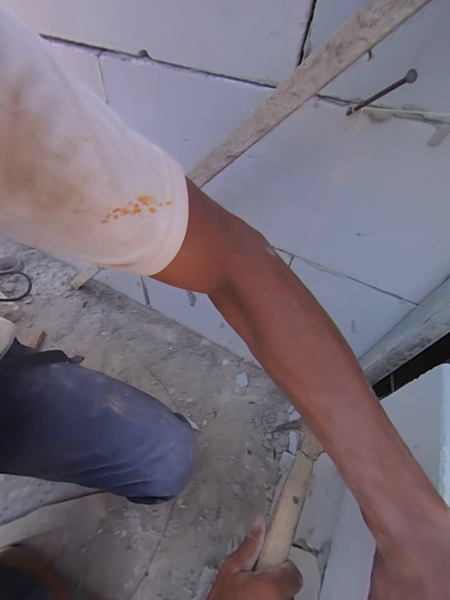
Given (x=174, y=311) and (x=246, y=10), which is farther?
(x=174, y=311)

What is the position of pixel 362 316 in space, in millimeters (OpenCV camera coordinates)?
(230, 28, 417)

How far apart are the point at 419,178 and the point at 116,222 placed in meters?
0.313

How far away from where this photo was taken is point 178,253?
0.570 ft

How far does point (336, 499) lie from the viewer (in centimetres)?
39.5

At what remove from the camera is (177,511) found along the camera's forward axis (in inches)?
19.75

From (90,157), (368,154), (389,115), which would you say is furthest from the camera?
(368,154)

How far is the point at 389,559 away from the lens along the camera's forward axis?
0.602 feet

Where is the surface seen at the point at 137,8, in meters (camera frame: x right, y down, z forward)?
(-0.118, -0.394, 0.337)

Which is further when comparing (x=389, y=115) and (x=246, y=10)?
(x=389, y=115)

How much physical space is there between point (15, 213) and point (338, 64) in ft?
0.851

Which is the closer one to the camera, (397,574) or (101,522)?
(397,574)

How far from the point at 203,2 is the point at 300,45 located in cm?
10.4

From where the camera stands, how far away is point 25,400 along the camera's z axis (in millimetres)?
355

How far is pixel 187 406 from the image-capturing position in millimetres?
635

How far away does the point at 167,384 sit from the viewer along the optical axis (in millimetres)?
667

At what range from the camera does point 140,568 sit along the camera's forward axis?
448 mm

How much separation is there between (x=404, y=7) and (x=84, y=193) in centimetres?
24.0

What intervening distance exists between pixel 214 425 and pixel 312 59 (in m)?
0.660

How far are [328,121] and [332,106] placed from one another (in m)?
0.013

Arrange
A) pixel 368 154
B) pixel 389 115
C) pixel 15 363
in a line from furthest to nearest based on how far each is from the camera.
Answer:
pixel 15 363
pixel 368 154
pixel 389 115

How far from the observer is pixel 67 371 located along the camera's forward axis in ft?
1.352

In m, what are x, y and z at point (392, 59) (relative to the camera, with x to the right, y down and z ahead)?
(0.137, -0.196, 0.204)
